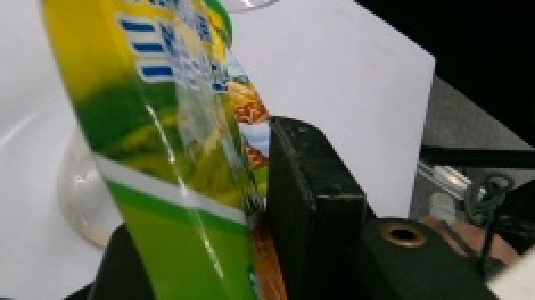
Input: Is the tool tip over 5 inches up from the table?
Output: yes
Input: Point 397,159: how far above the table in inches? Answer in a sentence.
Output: It's 0.0 inches up.
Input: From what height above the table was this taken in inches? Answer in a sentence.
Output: The camera is at 10.1 inches.
